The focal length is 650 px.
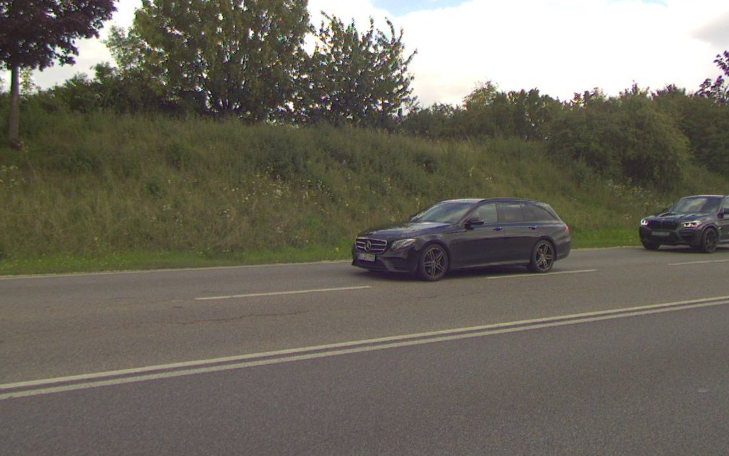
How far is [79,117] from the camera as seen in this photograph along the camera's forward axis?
20.7 metres

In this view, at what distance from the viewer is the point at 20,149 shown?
699 inches

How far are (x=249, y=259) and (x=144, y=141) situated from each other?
26.1ft

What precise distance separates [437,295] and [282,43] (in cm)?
2022

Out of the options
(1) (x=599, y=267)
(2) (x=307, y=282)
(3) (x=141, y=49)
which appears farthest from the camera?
(3) (x=141, y=49)

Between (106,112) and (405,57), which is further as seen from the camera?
(405,57)

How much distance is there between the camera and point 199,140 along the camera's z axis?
21.4 meters

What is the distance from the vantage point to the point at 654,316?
8361 millimetres

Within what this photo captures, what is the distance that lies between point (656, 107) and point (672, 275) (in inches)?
855

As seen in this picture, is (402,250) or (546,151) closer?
(402,250)

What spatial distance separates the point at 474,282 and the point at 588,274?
253 cm

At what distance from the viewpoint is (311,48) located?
29023 mm

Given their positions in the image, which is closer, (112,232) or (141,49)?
(112,232)

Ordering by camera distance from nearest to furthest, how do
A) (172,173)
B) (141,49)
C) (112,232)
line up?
(112,232), (172,173), (141,49)

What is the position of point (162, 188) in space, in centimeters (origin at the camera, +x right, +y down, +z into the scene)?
(-584, -107, 1832)

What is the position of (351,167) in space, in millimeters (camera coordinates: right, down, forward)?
(-482, -2052, 22885)

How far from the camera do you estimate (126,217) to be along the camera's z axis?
16.6 metres

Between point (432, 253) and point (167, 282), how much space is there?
471 centimetres

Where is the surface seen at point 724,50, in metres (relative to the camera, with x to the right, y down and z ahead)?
(21.87, -10.49, 41.64)

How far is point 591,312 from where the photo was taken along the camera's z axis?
8.54 m

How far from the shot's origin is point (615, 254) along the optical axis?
16886 mm

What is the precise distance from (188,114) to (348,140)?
6.58 metres

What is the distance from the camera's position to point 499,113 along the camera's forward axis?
118 ft
